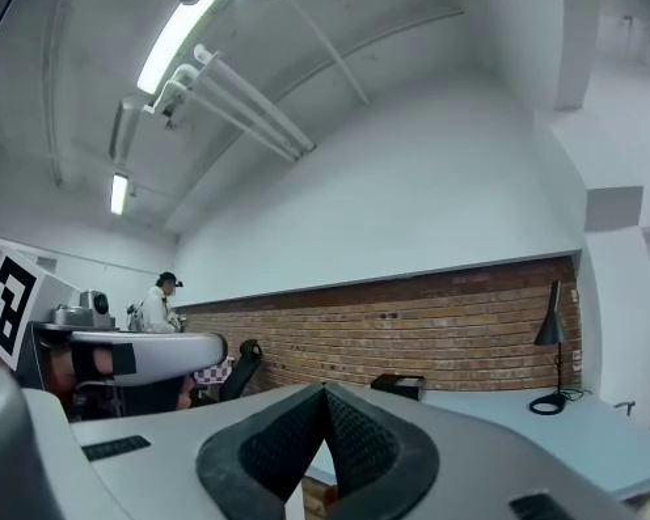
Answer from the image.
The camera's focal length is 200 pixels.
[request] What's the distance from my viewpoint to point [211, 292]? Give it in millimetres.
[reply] Roughly 2346 mm.
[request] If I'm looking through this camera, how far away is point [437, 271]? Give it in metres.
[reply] Roughly 0.990 m.
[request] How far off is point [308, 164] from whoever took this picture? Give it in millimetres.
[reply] Roughly 1817 mm.
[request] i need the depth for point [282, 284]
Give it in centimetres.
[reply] Roughly 158.5 cm.
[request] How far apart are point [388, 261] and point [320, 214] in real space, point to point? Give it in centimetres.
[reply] Roughly 68.7 cm.
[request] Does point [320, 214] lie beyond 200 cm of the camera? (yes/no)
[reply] No.
